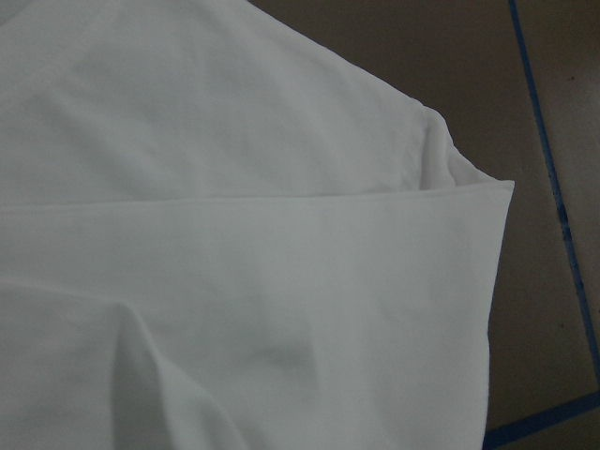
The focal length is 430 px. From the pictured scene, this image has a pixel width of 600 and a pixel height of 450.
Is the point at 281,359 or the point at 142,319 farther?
the point at 281,359

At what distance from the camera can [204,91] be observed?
0.648 ft

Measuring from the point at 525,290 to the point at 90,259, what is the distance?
26.0 cm

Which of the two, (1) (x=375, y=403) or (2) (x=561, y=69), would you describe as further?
(2) (x=561, y=69)

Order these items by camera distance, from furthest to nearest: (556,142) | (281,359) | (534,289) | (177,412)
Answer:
1. (556,142)
2. (534,289)
3. (281,359)
4. (177,412)

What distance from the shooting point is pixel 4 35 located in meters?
0.161

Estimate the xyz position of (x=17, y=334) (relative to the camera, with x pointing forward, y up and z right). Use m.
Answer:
(0.139, -0.036, -0.092)

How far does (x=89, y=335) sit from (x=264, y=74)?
0.469ft

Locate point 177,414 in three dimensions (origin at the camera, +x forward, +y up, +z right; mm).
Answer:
(157, -70, -45)

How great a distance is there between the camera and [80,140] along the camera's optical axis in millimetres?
165

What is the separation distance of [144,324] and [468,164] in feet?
0.675

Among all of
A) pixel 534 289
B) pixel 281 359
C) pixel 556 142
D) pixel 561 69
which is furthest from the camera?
pixel 561 69

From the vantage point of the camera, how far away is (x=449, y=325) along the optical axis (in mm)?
205

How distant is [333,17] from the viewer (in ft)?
0.837

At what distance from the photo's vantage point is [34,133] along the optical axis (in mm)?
158

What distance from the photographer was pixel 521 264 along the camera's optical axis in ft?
0.949

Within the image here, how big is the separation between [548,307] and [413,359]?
14.8 cm

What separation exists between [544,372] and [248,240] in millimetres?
214

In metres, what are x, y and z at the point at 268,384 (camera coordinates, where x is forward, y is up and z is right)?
(0.177, -0.066, -0.013)

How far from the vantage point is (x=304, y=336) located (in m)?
0.189

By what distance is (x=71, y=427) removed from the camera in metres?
0.141

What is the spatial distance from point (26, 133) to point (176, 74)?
0.066 metres
